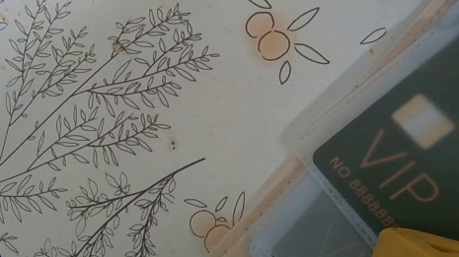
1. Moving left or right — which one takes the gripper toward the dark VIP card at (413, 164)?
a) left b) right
b) right
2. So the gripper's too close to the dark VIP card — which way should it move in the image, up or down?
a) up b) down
b) down
